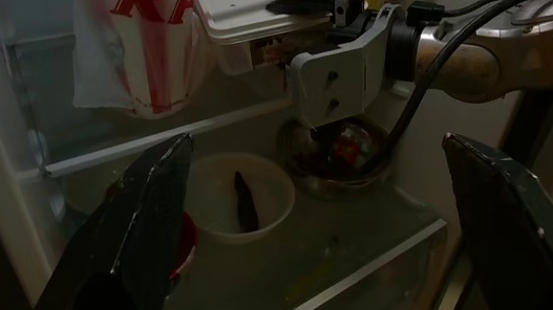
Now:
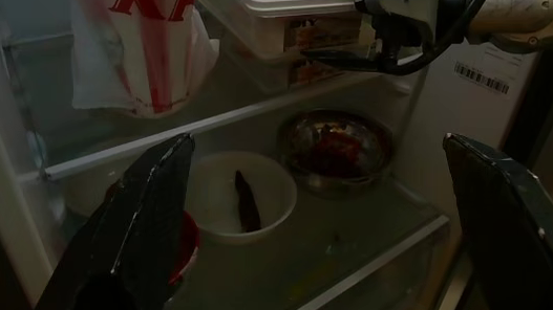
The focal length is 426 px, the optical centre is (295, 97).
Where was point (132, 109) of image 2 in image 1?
[132, 109]
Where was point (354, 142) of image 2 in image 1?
[353, 145]
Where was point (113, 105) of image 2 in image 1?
[113, 105]
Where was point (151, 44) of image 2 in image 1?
[151, 46]
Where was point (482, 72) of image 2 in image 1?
hidden
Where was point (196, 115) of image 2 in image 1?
[195, 116]
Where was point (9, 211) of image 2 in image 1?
[9, 206]
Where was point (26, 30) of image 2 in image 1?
[30, 31]
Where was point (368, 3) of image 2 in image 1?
moved
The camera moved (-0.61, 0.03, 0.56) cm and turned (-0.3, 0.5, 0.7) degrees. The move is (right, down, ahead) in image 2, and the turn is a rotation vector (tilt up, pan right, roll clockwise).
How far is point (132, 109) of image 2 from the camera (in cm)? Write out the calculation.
Same point in image 1: (132, 109)
Lens distortion: small
Without the rotation = (132, 109) rotated by (0.3, -0.5, -0.7) degrees = (128, 109)
Shift in x = 128 − 132 = -4 px, too small to triangulate
Estimated depth ≈ 38.1 cm
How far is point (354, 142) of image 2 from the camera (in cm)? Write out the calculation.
Same point in image 1: (353, 145)
Lens distortion: small
Without the rotation = (353, 145) rotated by (0.3, -0.5, -0.7) degrees = (350, 142)
Shift in x = 350 − 354 = -4 px, too small to triangulate
Estimated depth ≈ 67.3 cm
